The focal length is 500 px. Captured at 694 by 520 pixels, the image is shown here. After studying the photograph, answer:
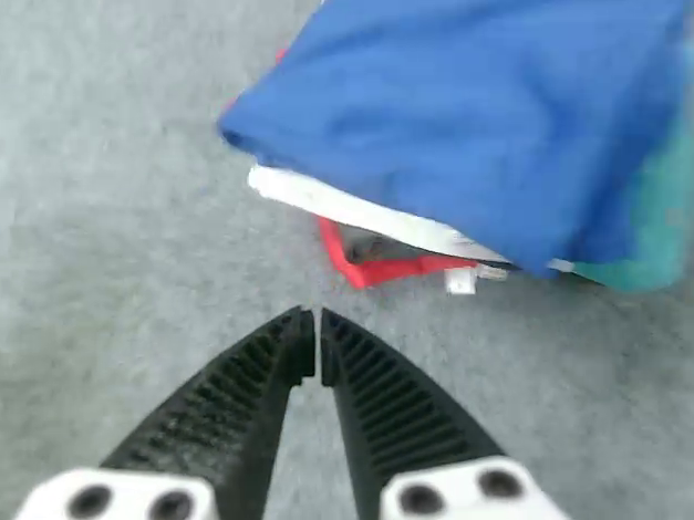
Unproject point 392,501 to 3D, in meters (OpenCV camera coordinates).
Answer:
(0.007, 0.035, 0.075)

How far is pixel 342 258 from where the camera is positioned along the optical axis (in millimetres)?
251

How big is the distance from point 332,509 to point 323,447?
0.097 ft

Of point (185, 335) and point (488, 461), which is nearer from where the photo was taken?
point (488, 461)

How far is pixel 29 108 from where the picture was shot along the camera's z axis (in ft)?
0.989

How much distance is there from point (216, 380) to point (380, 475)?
0.130ft

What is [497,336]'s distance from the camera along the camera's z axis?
26.7cm

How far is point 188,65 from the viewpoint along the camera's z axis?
0.303 m

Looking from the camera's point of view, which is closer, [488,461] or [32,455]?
[488,461]

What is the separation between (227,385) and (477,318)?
7.54 inches

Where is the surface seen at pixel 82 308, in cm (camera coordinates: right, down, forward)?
(-14.6, 2.6, 27.6)

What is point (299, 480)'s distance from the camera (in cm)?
25.7

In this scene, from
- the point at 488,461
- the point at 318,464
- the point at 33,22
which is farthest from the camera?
the point at 33,22

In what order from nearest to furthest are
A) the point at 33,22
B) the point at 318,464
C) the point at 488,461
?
the point at 488,461, the point at 318,464, the point at 33,22

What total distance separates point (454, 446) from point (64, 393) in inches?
9.85

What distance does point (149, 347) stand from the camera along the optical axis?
0.272 metres

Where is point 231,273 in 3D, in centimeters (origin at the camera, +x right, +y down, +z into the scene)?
(-6.4, 0.8, 27.8)

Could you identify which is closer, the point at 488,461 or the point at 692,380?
the point at 488,461

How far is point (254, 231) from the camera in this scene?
0.282m

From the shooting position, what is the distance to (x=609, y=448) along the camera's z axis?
0.255 meters

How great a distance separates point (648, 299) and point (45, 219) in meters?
0.334

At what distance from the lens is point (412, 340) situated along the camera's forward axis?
0.879 feet

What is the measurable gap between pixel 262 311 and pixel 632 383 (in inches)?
7.68
